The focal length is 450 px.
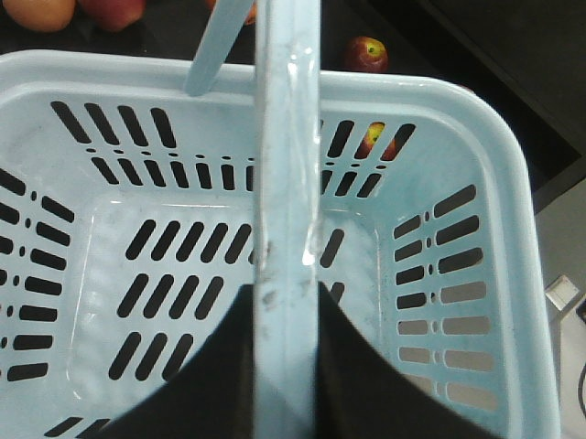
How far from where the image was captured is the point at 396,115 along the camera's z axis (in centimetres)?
23.3

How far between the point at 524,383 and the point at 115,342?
24.6 cm

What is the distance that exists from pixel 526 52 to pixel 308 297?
2.524ft

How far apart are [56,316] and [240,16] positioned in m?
0.24

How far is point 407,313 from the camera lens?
11.58 inches

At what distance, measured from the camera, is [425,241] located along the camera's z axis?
0.921 feet

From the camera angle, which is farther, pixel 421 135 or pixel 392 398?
pixel 421 135

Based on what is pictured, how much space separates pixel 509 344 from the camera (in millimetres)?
199

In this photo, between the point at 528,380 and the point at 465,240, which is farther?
the point at 465,240

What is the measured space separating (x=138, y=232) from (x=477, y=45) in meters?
0.62

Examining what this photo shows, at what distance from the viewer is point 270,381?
0.09m

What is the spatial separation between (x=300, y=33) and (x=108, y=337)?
272 mm

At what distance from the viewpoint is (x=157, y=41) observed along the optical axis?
2.263 feet

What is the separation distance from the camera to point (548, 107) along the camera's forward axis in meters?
0.68

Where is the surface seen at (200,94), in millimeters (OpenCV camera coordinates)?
(-40, -53, 224)

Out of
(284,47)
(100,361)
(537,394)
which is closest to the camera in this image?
(284,47)

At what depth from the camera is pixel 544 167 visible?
28.29 inches

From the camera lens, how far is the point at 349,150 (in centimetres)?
27.1

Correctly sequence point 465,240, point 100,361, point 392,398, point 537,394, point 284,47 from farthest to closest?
point 100,361 → point 465,240 → point 537,394 → point 284,47 → point 392,398

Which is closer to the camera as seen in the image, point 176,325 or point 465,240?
point 465,240

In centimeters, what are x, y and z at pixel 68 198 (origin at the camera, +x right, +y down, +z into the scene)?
(-14.4, -0.2, 30.5)

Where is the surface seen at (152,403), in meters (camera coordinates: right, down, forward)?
(-0.020, 0.031, 0.071)

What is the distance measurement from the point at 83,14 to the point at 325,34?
1.220 feet
